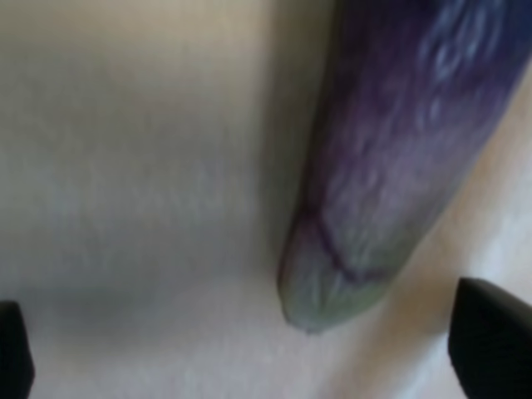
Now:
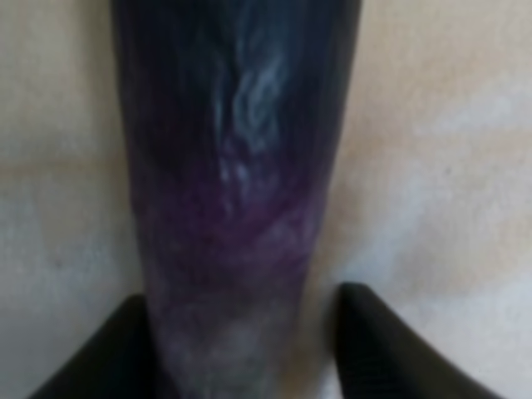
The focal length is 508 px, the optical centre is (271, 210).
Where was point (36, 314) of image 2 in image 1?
[195, 169]
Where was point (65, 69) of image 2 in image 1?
out of view
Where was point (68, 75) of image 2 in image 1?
out of view
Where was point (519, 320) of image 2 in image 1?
out of view
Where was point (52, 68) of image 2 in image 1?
out of view
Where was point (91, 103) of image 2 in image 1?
out of view
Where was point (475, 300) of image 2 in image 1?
out of view
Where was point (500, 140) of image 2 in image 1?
out of view
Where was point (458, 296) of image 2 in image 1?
out of view
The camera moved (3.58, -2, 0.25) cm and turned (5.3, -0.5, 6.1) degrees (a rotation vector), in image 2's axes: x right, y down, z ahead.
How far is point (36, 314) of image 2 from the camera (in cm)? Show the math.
In image 1: (195, 169)
Lens distortion: small
Corrected for the turn = (195, 169) rotated by (-5.3, 0.5, -6.1) degrees = (198, 224)
Shift in x = 198 - 36 = 162 px
Pixels from centre = 198 - 271 = -73 px
Depth = (focal length · move right - pixels from centre · move ahead) / shift = (508 · 3.58 - (-73) · 0.25) / 162 = (1818.64 - (-18.25)) / 162 = 1836.89 / 162 = 11.3 cm
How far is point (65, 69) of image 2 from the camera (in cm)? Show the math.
In image 1: out of view, so can't triangulate
Depth ≈ 10.6 cm
